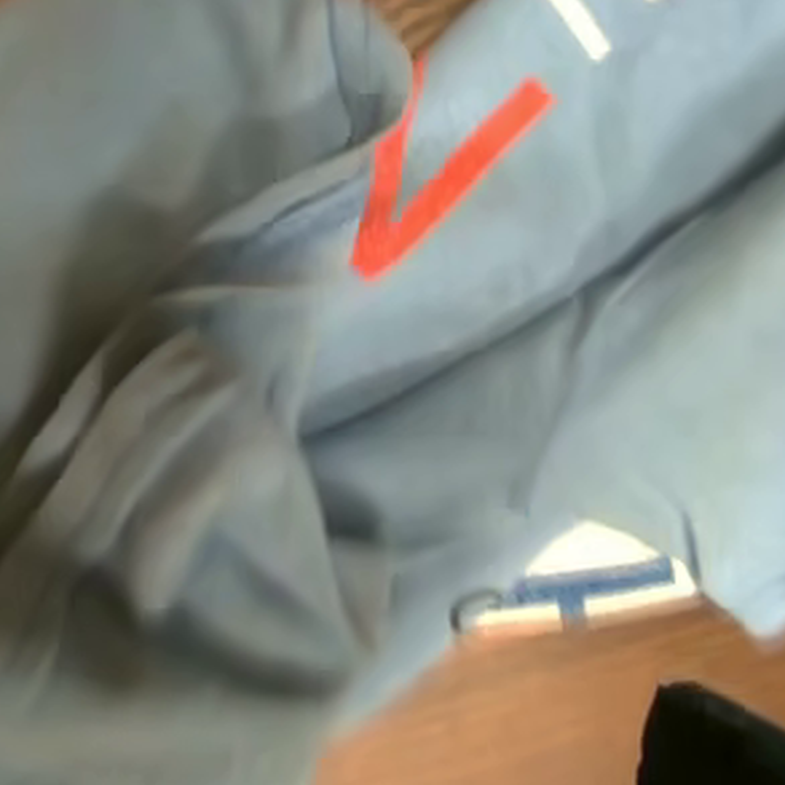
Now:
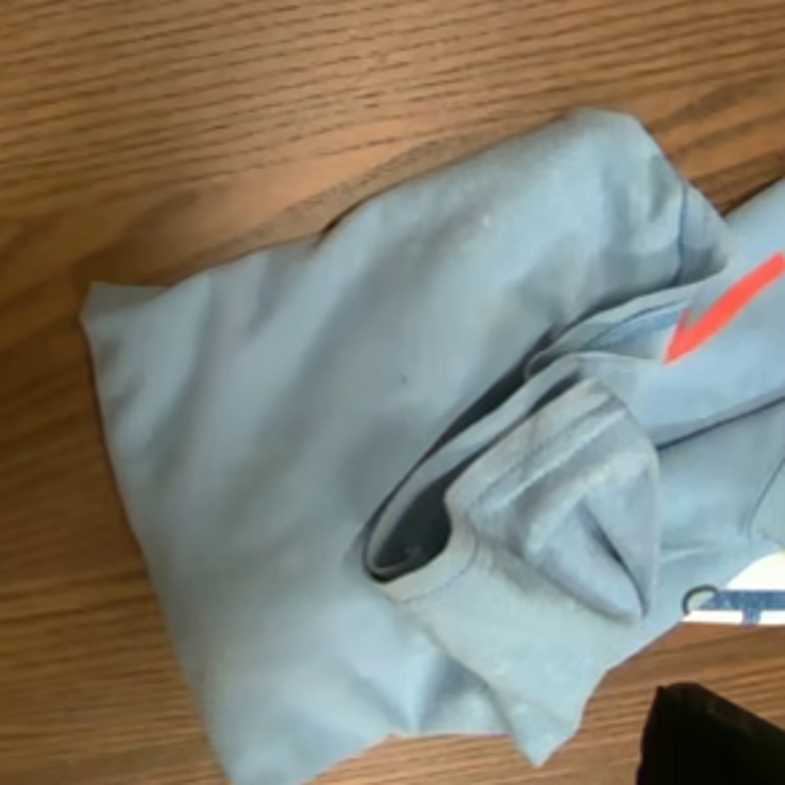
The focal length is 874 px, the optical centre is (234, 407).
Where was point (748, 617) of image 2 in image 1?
[568, 608]
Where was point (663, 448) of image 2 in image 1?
[385, 409]
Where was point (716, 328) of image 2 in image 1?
[440, 212]
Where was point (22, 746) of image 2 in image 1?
out of view
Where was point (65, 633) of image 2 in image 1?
out of view
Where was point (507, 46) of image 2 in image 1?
out of view
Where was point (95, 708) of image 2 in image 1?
out of view
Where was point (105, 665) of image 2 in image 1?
out of view
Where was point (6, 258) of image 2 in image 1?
out of view
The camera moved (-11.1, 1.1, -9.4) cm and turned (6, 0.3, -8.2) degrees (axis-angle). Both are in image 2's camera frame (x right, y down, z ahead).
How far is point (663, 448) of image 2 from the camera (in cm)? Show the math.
Match in image 1: (385, 409)
Lens distortion: small
Corrected for the turn = (385, 409) rotated by (-6, -0.3, 8.2) degrees = (373, 522)
Parallax in x = 373 - 663 = -290 px
Pixels from centre = 373 - 234 = 139 px
Depth = (focal length × move right - pixels from centre × move ahead) / parallax = (874 × (-11.1) - 139 × (-9.4)) / (-290) = (-9701.4 - (-1306.6)) / (-290) = -8394.8 / (-290) = 28.9 cm
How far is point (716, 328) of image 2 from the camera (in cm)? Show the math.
Match in image 1: (440, 212)
Lens distortion: small
Corrected for the turn = (440, 212) rotated by (-6, -0.3, 8.2) degrees = (451, 336)
Parallax in x = 451 - 716 = -265 px
Pixels from centre = 451 - 234 = 217 px
Depth = (focal length × move right - pixels from centre × move ahead) / parallax = (874 × (-11.1) - 217 × (-9.4)) / (-265) = (-9701.4 - (-2039.8)) / (-265) = -7661.6 / (-265) = 28.9 cm
